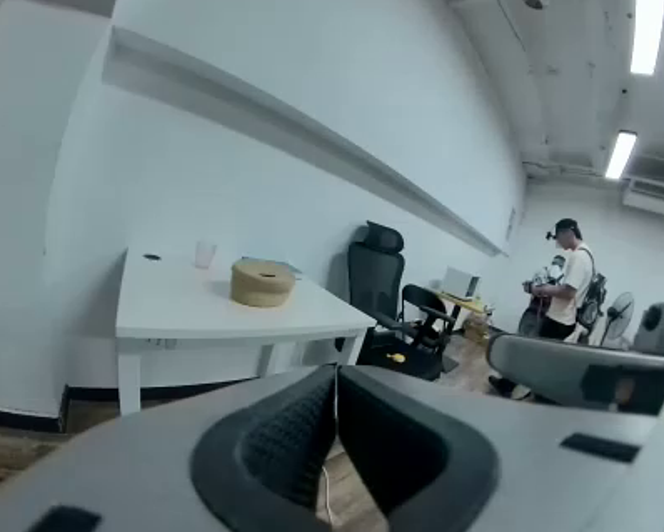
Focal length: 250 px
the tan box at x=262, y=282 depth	0.7 meters
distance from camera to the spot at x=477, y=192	2.5 meters
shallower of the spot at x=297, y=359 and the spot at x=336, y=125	the spot at x=336, y=125
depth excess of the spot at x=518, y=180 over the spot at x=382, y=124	2.5 meters
